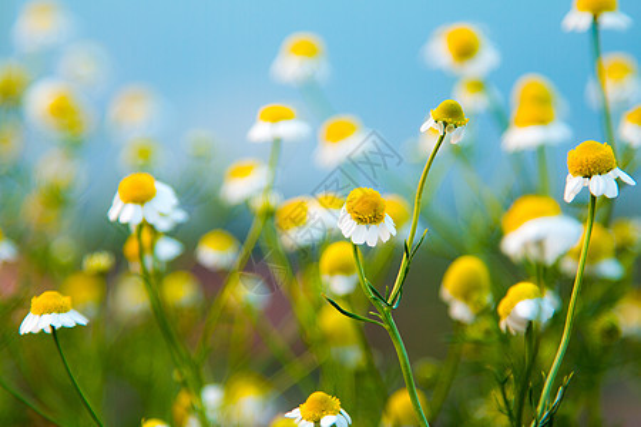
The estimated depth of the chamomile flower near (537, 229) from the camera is 15.6 cm.
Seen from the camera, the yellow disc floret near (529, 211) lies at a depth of 16.4 cm.
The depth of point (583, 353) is 17.9 cm.
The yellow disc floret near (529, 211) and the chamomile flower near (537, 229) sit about 0.8 cm from each other.
